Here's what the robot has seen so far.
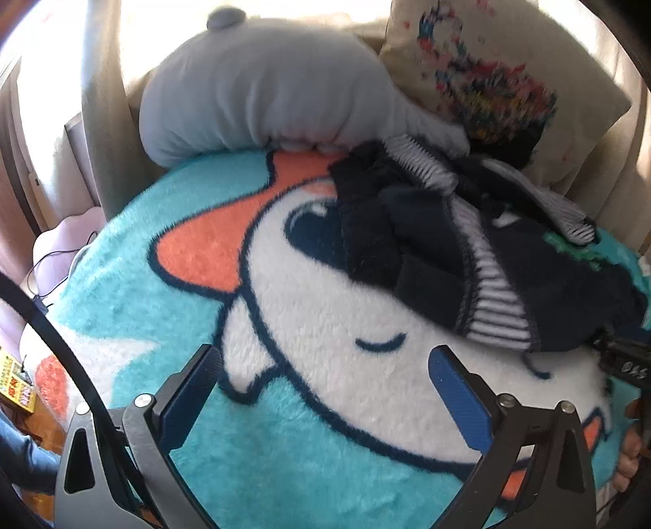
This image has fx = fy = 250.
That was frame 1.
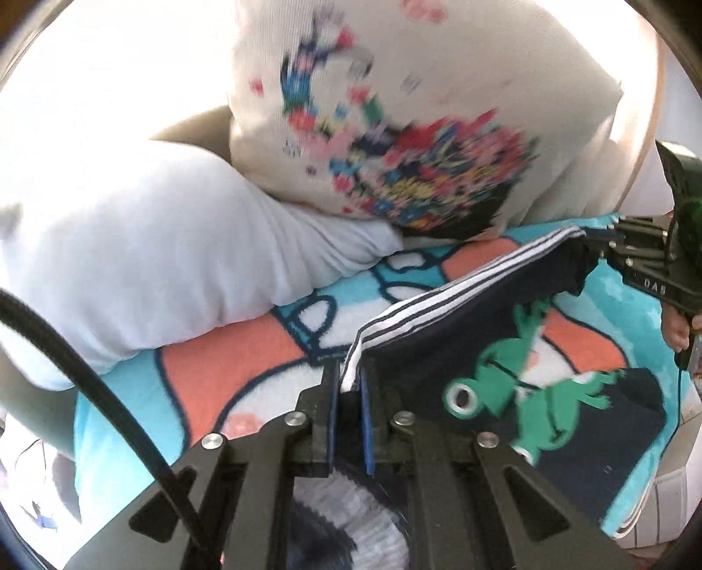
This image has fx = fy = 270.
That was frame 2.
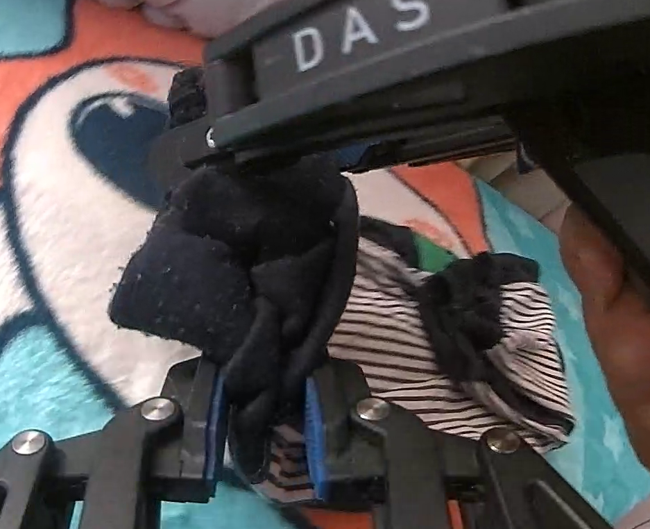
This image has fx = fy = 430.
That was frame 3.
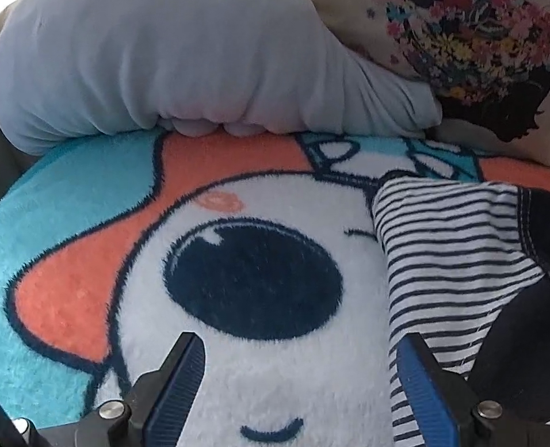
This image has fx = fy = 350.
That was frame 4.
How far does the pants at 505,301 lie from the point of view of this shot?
5.2 in

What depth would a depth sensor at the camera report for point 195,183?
10.6 in

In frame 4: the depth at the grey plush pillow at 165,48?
9.3 in

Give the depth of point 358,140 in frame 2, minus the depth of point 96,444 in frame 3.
2.8 in

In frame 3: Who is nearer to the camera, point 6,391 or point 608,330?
point 608,330

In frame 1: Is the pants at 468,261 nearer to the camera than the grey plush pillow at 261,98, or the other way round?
the pants

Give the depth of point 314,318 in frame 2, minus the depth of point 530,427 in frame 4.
7.3 in

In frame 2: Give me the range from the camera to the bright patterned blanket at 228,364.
8.6 in

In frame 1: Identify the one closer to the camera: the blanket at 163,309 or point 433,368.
point 433,368

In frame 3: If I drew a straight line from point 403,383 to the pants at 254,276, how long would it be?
5.2 in

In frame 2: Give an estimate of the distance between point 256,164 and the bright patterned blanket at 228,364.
6.6 in

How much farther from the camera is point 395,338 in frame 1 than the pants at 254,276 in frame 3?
1.0 in

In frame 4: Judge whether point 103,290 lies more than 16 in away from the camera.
no

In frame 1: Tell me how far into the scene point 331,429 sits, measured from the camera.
3.8 in

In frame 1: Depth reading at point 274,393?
4.2 in

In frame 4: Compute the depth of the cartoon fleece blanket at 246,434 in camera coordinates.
5.2 in

